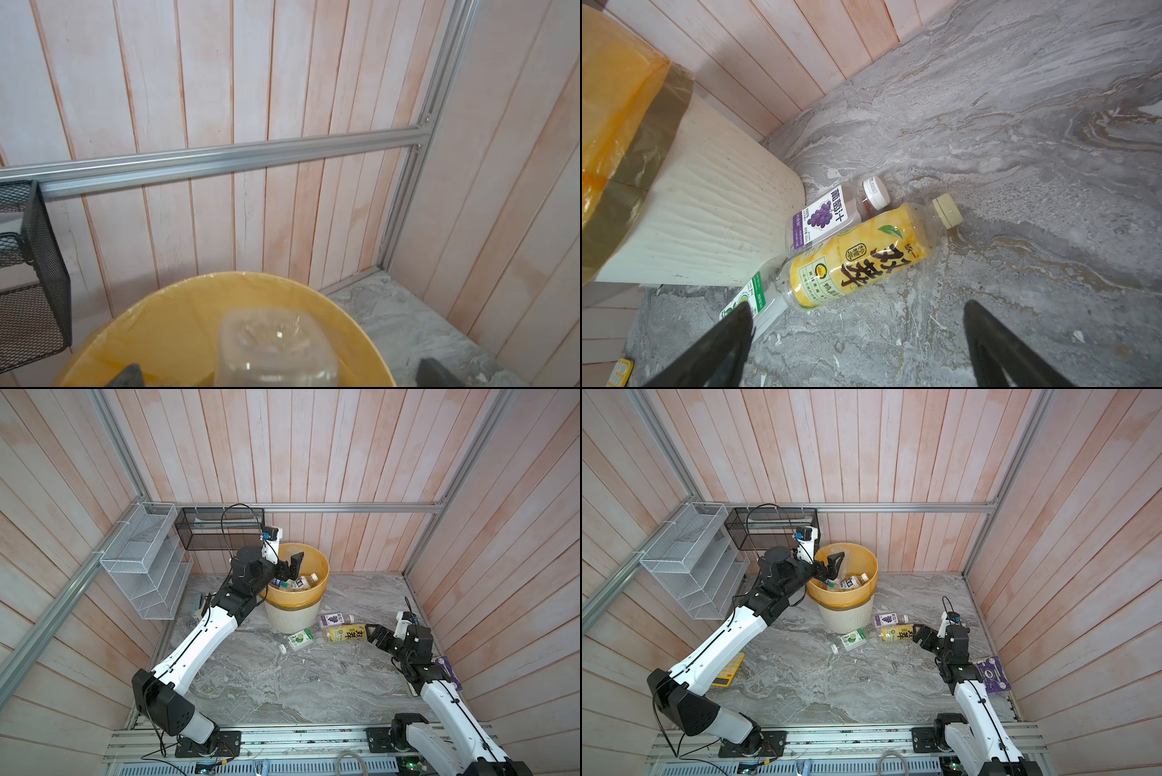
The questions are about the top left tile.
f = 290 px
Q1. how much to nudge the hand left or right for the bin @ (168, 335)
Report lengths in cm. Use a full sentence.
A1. The left-right offset of the bin @ (168, 335) with respect to the end effector is 12.0 cm to the left.

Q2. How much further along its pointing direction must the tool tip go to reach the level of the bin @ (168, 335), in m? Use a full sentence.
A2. For the fingertips to be even with the bin @ (168, 335), the arm must advance 0.166 m.

